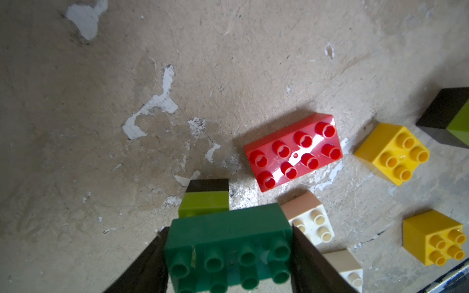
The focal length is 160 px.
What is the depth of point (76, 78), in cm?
11.7
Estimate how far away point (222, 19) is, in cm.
11.3
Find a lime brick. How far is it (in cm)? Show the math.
Pixel: (203, 204)
Edges: (183, 199), (229, 197)
Span in the image = sqrt((229 - 183)^2 + (199 - 197)^2) = 46 px
True span: about 3.1 cm
Depth = focal length * true span / span in the image = 160 * 3.1 / 46 = 10.8 cm
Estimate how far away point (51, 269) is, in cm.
15.1
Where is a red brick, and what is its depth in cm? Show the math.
Pixel: (292, 152)
Edges: (252, 170), (337, 132)
Span in the image = sqrt((337 - 252)^2 + (170 - 132)^2) = 93 px
True span: about 6.1 cm
Depth = focal length * true span / span in the image = 160 * 6.1 / 93 = 10.5 cm
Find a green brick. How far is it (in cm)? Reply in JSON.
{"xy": [228, 228], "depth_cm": 8.2}
